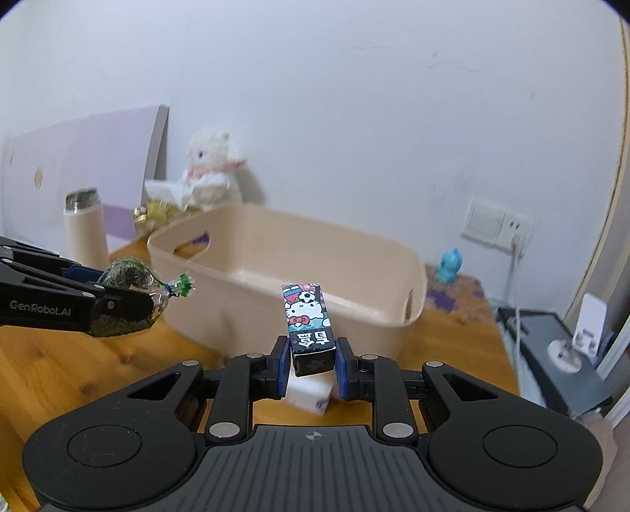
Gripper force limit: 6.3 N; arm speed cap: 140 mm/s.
- Of the spot at (363, 136) and the spot at (256, 331), which lies nearer to the camera?
- The nearer one is the spot at (256, 331).
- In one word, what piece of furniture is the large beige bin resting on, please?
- Table
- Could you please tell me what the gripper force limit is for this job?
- The gripper force limit is 6.3 N.
- Tell me how far into the scene the spot at (178, 108) sits, measured from the camera.
- Its depth is about 63.2 cm.
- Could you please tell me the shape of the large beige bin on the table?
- It is roughly rectangular with rounded corners and an open top.
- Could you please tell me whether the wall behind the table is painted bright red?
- No, it isn't.
- If I'm looking through this camera, how far away is the small cartoon box seen at (309, 327)?
- About 14.1 cm.
